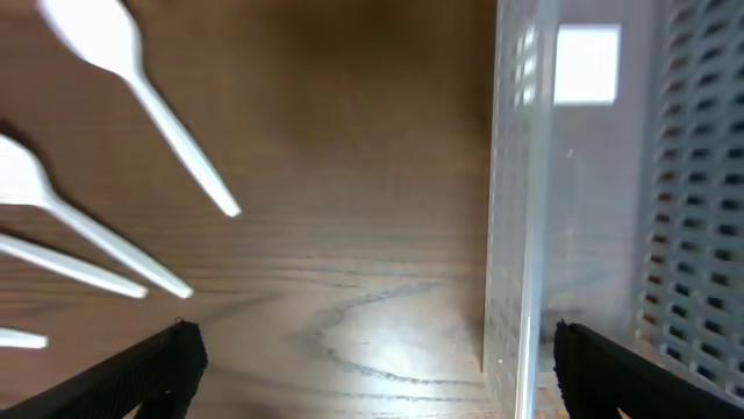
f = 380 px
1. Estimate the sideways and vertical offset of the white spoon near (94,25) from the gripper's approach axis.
Move the gripper 16.1 centimetres left and 7.3 centimetres up.
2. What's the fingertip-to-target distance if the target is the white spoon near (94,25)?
About 24.4 centimetres straight-line.
